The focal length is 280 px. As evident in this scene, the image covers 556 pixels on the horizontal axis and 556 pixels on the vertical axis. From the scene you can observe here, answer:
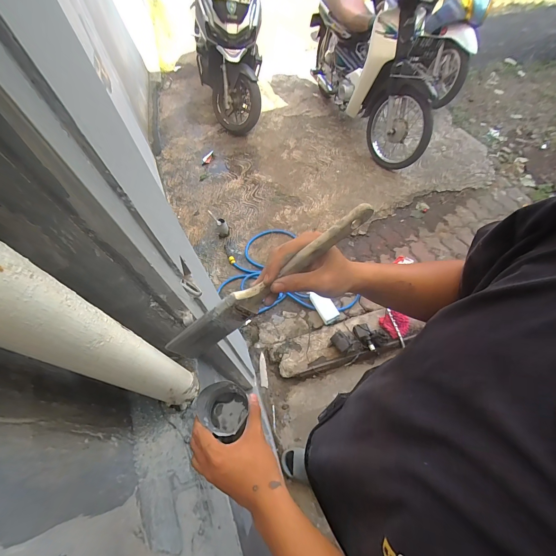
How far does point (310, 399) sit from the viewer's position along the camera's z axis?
4.563ft

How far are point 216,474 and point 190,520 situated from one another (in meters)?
0.299

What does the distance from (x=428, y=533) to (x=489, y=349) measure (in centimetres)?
14.4

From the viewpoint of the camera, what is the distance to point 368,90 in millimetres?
2054

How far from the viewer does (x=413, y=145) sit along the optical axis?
90.35 inches

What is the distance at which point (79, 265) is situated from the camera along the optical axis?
0.337 meters

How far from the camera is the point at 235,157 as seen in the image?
240.1 cm

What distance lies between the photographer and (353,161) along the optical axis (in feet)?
7.531

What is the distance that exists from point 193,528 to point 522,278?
663mm

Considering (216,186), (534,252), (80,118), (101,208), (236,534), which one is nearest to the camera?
(534,252)

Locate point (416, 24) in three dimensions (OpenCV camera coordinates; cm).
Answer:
(90.6, -165.6, 180.9)

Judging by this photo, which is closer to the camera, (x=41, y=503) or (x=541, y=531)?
(x=541, y=531)

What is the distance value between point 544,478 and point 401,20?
239.4 centimetres

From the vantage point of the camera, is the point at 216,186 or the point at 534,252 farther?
the point at 216,186

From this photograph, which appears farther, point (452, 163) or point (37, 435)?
point (452, 163)

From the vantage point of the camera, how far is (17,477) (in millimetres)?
317

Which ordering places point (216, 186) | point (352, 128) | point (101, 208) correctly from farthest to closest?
point (352, 128) → point (216, 186) → point (101, 208)

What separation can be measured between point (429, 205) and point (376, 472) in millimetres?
2135

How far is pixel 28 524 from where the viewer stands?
30.8 cm

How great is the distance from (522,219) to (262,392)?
135.0 cm

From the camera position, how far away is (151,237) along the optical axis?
15.93 inches

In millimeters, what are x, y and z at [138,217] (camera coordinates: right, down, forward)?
(-186, -81, 369)

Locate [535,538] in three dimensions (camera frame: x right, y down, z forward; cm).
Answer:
(13.5, 13.6, 14.4)
